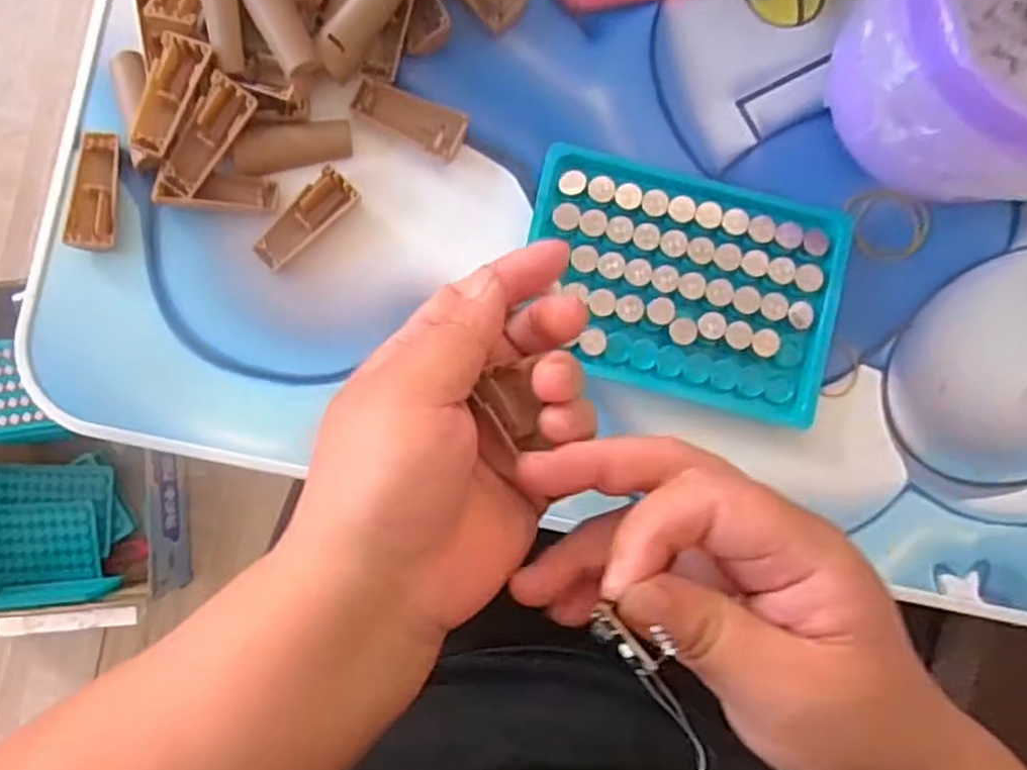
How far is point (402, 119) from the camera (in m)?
0.328
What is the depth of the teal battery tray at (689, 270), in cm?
32.4
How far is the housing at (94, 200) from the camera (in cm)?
32.8
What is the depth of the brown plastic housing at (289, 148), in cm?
32.5
